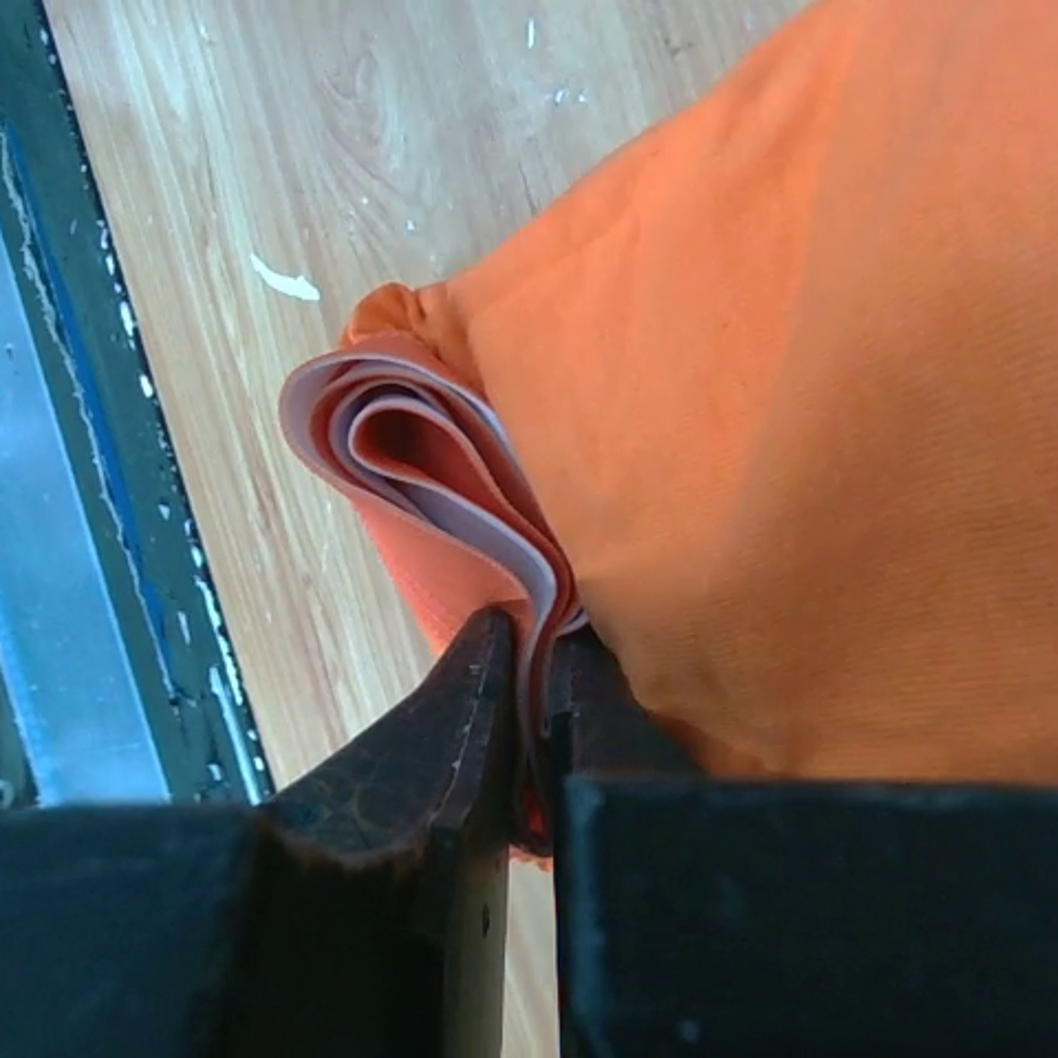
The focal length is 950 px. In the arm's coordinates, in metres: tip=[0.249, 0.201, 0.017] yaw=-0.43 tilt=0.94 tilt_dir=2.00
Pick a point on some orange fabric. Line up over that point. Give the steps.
Orange fabric: at (889, 351)
Going straight down, the gripper lands at: (593, 616)
Error right in the image ≈ 0.067 m
Error up in the image ≈ 0.054 m
Image right, in the arm's axes = (cos(yaw), sin(yaw)) = (cos(-0.43), sin(-0.43)) = (0.909, -0.417)
Image up, in the arm's axes = (-sin(yaw), cos(yaw)) = (0.417, 0.909)
Move = error right * image right + error up * image up = 0.067 * (0.909, -0.417) + 0.054 * (0.417, 0.909) = (0.083, 0.021) m
Goal = tip + move = (0.249, 0.201) + (0.083, 0.021) = (0.332, 0.222) m
Length of the move = sqrt(0.083^2 + 0.021^2) = 0.086 m
Lined up already (within 0.02 m)? 0.086 >= 0.02, so no
